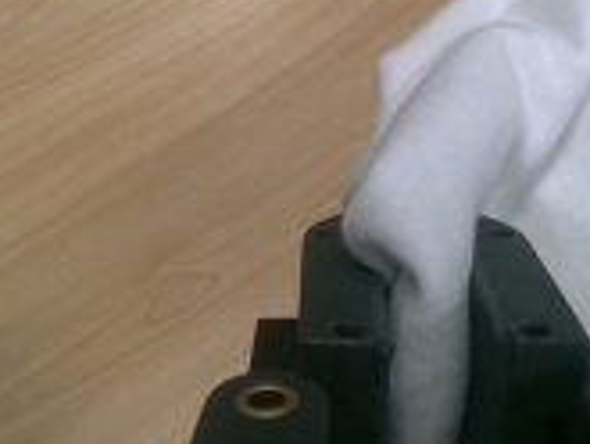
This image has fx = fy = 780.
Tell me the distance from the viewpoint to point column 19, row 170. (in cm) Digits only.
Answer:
31.6
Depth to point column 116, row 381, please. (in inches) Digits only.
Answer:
10.7
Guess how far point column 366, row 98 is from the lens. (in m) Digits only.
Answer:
0.339
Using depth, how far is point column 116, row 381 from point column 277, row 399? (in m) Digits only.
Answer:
0.210
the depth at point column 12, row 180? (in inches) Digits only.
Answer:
12.3
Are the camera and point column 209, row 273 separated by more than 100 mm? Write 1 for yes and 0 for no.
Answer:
1
